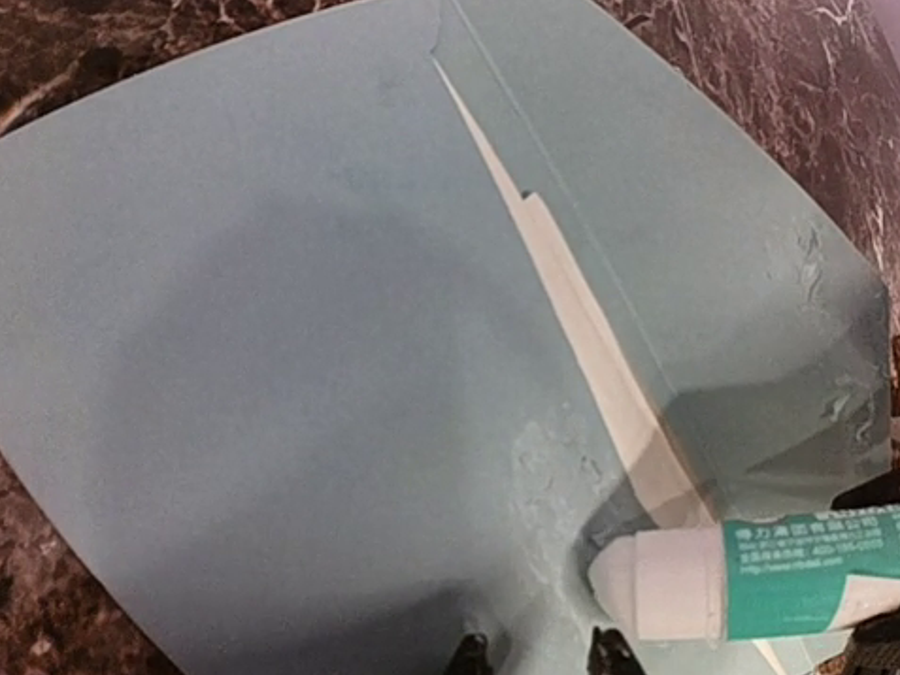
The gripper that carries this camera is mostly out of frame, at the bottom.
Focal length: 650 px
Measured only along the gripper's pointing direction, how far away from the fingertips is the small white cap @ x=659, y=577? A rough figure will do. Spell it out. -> Fourteen millimetres.
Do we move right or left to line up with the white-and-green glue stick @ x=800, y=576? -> Right.
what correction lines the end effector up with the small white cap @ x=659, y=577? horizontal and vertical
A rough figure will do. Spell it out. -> Right by twenty millimetres / up by three millimetres.
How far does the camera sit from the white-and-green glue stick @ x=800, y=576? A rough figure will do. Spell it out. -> Ninety-seven millimetres.
